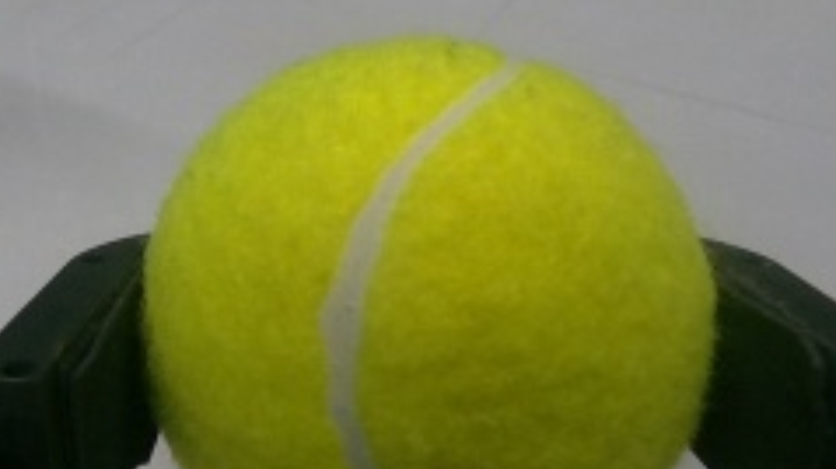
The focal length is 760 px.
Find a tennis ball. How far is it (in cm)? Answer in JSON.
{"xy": [428, 281], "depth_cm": 5.3}
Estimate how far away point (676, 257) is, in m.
0.061
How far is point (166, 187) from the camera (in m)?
0.235
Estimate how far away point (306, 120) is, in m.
0.061
